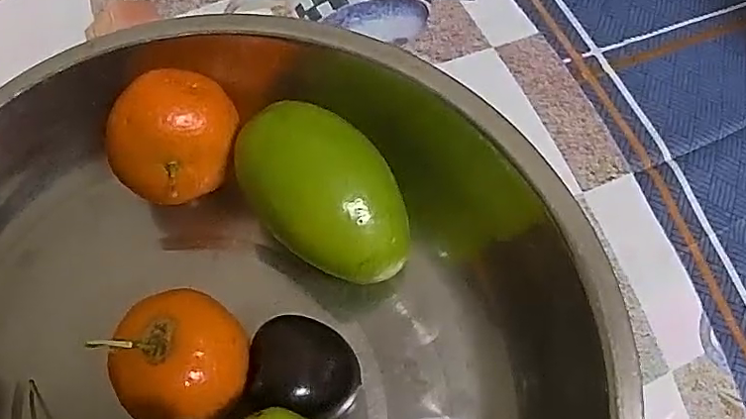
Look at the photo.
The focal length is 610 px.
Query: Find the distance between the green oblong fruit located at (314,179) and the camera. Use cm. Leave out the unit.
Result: 15.0
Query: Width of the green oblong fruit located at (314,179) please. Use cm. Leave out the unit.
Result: 3.4
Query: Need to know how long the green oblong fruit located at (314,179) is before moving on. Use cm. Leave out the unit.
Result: 5.5
